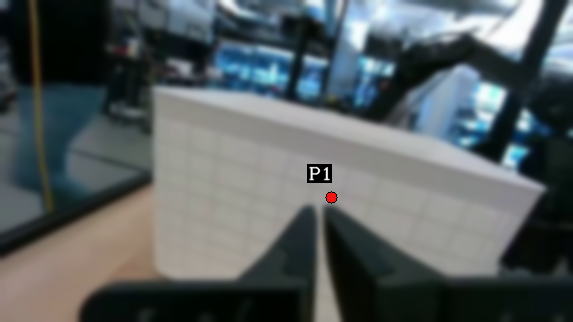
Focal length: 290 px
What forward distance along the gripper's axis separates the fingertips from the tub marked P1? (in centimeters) 11.6
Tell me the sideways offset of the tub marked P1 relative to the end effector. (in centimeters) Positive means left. -2.4
